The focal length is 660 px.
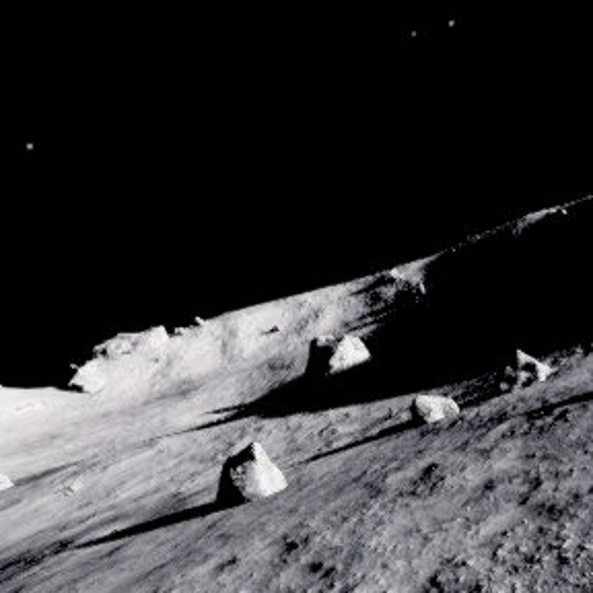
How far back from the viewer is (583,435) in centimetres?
1026

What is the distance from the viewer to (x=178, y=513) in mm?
17133

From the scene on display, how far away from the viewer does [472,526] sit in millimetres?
7976

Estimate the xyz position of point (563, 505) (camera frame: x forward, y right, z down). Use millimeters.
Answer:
(7577, 3287, 2609)

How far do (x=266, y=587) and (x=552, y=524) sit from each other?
12.3 ft

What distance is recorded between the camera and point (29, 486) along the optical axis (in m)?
39.0

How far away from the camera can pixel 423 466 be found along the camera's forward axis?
39.3 ft

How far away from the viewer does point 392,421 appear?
83.3 ft

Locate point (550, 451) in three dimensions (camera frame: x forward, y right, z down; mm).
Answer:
(10072, 4122, 2570)

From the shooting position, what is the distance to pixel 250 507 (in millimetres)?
14177

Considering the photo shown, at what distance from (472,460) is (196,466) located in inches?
869

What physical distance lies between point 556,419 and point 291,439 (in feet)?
64.8

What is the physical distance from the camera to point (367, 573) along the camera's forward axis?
24.9 feet

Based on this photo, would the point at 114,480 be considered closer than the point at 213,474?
No

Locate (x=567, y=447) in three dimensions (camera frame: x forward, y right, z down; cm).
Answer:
(993, 433, 247)

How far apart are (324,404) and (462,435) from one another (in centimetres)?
2456

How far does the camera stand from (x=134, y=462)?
37.1m

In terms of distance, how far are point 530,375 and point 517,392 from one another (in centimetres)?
127

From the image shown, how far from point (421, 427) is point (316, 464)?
10.5 feet
